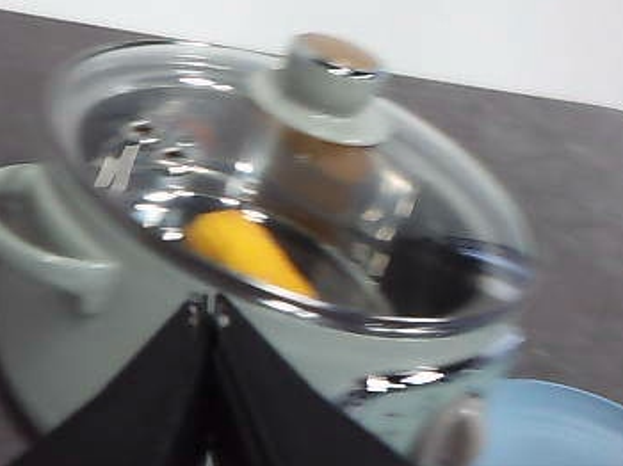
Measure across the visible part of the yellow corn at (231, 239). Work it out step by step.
Actual span ≈ 6.1 cm
Edges: (192, 222), (299, 271)
Span in pixels = √((299 − 192)² + (271 − 222)²) = 118 px
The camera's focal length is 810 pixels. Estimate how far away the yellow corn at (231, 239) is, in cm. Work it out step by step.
Depth = focal length × actual span / span in pixels = 810 × 6.1 / 118 = 41.9 cm
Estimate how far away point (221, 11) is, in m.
0.90
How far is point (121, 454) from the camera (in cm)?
8.2
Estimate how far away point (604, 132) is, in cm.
103.0
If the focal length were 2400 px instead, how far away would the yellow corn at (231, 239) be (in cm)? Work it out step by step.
Depth = focal length × actual span / span in pixels = 2400 × 6.1 / 118 = 124.1 cm
